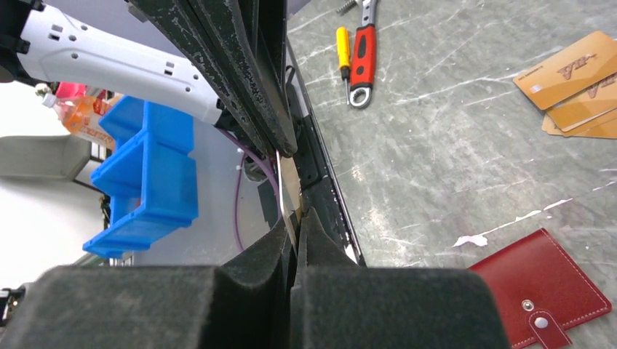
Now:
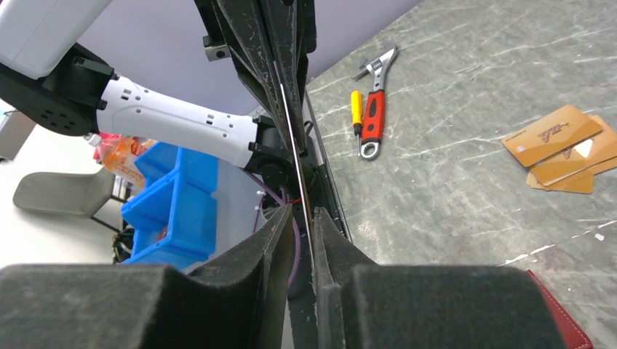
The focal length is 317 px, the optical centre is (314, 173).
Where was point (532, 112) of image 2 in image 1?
[551, 43]
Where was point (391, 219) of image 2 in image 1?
[386, 175]
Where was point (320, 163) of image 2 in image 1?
[305, 114]
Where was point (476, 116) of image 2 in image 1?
[483, 51]
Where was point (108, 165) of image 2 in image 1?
[70, 128]
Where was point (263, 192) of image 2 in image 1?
[242, 150]
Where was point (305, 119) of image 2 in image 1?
[286, 63]
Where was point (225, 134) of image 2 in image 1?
[188, 87]
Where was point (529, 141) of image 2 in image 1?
[546, 79]
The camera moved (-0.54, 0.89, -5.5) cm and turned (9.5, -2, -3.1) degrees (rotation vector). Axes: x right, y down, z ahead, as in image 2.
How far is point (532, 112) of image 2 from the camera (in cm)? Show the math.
In image 1: (551, 43)
Lens distortion: small
Corrected for the turn = (551, 43) rotated by (-9.5, 2, 3.1) degrees = (562, 111)
Shift in x = 562 − 532 = 30 px
Pixels from centre = 562 − 314 = 248 px
Depth = (focal length × move right − pixels from centre × move ahead) / shift = (317 × (-0.54) − 248 × (-5.5)) / 30 = (-171.18 − (-1364)) / 30 = 1192.82 / 30 = 39.8 cm
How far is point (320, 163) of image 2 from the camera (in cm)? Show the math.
In image 1: (305, 114)
Lens distortion: small
Corrected for the turn = (305, 114) rotated by (-9.5, 2, 3.1) degrees = (318, 167)
Shift in y = 167 − 163 = 4 px, too small to triangulate
Estimated depth ≈ 58.3 cm
